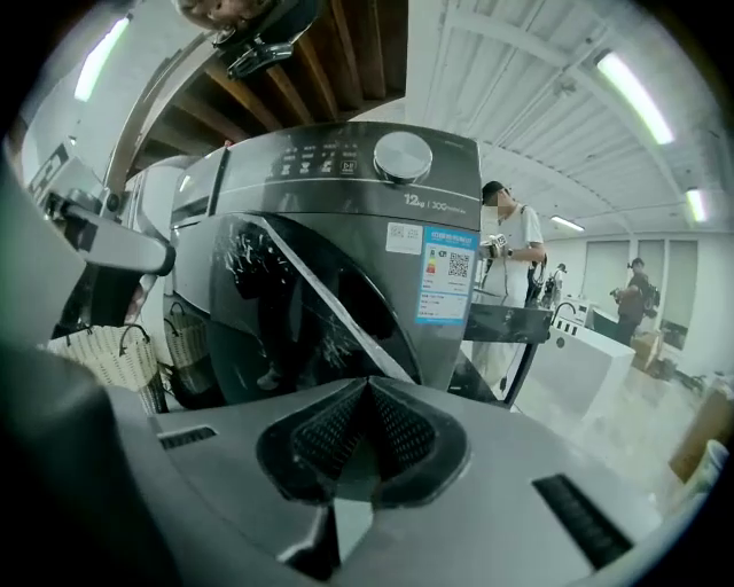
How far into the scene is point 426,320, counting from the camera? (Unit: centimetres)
about 20.0 cm
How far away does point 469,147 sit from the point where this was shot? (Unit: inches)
about 6.8 in
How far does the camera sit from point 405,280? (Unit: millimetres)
about 194 mm
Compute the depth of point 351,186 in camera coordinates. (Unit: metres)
about 0.184 m
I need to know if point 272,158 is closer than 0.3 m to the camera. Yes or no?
yes
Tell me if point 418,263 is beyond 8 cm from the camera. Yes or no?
yes
